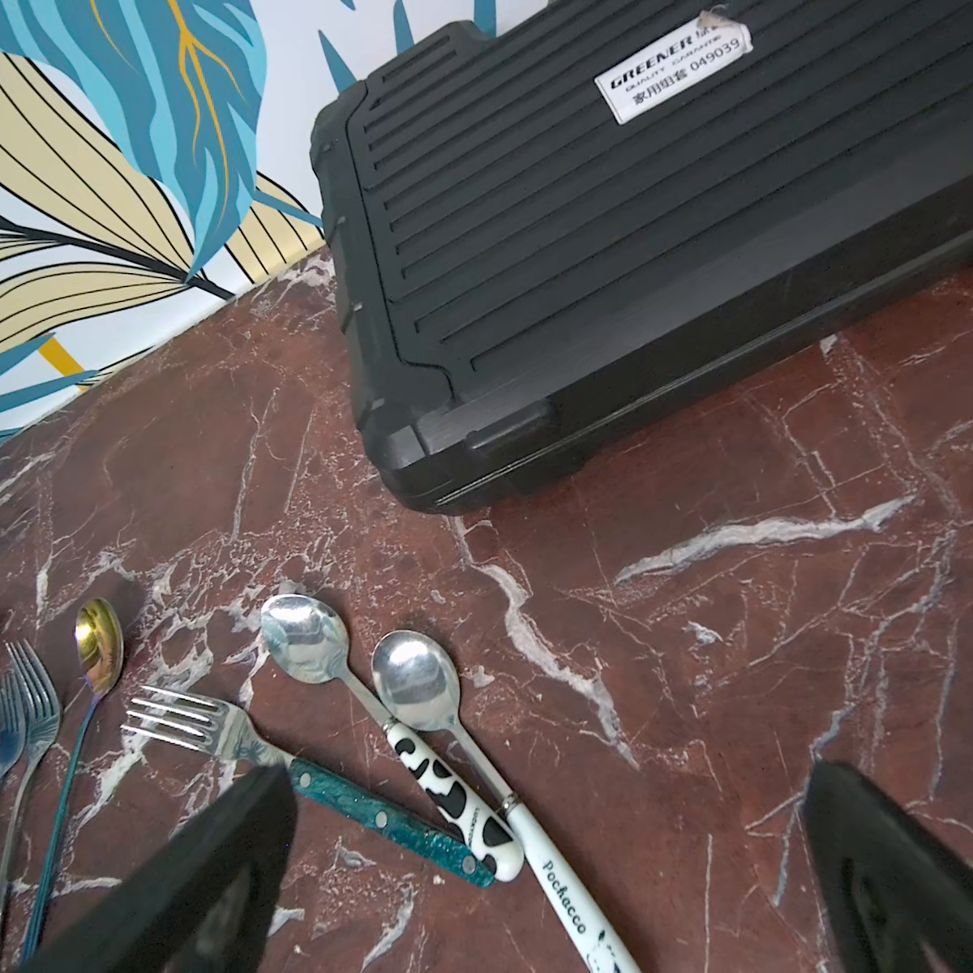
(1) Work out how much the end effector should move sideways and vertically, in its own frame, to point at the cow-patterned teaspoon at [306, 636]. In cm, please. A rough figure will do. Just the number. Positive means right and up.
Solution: [-12, -10]
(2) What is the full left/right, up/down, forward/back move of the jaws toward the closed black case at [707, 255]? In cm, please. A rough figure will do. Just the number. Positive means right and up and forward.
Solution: [+6, +6, +17]
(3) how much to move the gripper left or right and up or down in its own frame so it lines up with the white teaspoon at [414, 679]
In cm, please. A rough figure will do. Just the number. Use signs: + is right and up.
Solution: [-6, -11]
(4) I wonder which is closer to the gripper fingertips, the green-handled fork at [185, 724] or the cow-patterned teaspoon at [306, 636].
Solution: cow-patterned teaspoon
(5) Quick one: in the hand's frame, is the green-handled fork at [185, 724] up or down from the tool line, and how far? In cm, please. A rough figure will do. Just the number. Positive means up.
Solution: -17
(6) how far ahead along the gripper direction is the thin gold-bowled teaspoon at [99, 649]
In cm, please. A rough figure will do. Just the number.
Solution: 19
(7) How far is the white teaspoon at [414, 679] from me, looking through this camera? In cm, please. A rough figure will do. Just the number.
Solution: 26
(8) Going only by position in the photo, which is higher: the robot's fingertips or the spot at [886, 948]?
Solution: the robot's fingertips
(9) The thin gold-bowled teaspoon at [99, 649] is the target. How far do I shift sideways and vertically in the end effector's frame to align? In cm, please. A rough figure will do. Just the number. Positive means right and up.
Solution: [-27, -15]
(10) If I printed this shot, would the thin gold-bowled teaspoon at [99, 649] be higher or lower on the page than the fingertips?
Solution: higher
